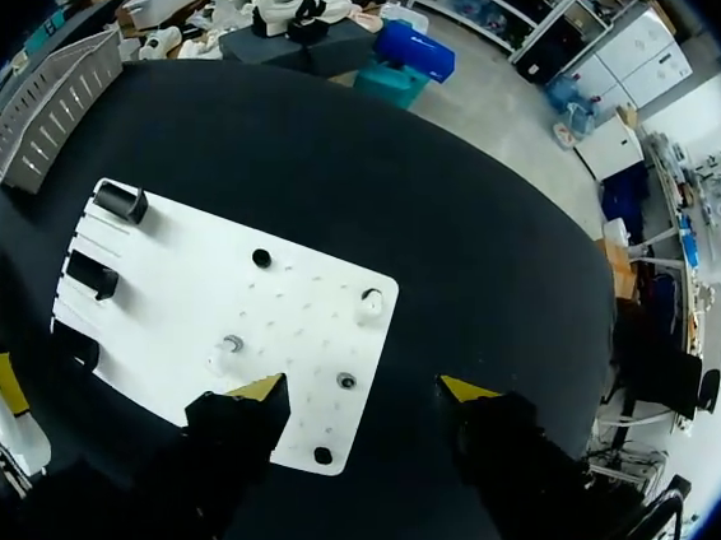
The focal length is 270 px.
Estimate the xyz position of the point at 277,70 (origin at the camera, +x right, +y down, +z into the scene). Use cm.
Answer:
(-9.3, -22.2, 22.8)

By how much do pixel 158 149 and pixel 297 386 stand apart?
0.802ft

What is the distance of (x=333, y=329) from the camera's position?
181 mm

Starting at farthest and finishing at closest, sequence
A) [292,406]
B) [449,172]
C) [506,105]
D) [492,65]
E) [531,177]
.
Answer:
[492,65]
[506,105]
[531,177]
[449,172]
[292,406]

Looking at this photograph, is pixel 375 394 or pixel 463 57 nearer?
pixel 375 394

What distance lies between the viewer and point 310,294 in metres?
0.182

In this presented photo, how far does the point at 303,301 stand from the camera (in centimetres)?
18.0

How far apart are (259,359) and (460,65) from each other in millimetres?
2269

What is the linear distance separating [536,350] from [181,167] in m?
0.385

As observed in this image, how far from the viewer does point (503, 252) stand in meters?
0.239

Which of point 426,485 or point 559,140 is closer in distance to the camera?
point 426,485

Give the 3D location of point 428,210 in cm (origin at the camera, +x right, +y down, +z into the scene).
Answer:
(6.0, -5.2, 22.7)

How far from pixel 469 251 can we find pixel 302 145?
17.5cm

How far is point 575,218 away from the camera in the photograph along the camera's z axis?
1.444 meters

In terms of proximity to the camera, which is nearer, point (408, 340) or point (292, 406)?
point (292, 406)

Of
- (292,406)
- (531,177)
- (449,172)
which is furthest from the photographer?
(531,177)

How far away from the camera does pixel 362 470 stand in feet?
0.556

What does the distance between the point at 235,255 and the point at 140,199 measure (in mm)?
88

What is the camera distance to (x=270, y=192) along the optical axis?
19.8cm

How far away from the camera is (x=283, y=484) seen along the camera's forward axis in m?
0.154

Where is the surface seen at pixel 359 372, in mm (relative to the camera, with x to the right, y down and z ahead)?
(-1, 72, 179)

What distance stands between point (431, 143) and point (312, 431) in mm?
278

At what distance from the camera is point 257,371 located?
6.42 inches
